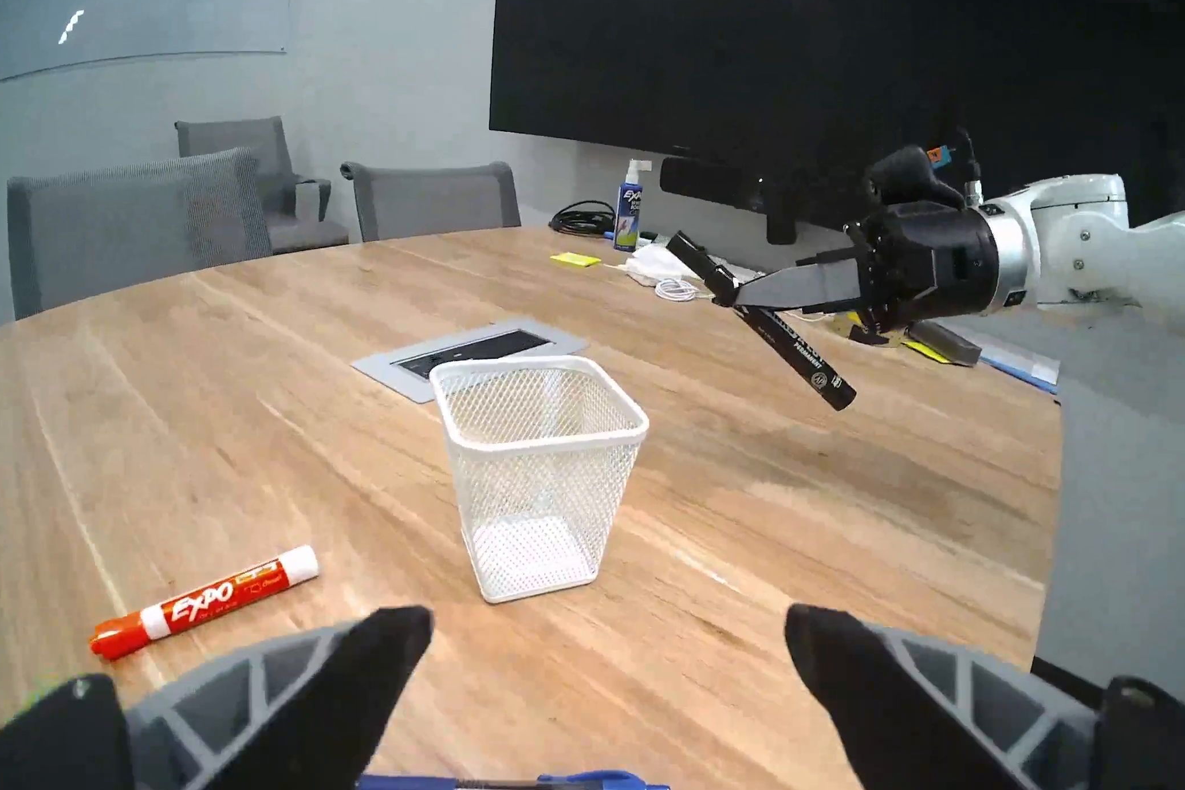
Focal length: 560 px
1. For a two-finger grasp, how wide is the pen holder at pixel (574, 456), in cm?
It's about 9 cm across.
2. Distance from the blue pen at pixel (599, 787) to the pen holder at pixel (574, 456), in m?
Approximately 0.14 m.
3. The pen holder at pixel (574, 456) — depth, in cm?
The pen holder at pixel (574, 456) sits about 26 cm away.
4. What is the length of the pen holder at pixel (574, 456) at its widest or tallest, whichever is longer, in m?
Somewhere around 0.14 m.
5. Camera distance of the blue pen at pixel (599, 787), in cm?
22 cm or so.
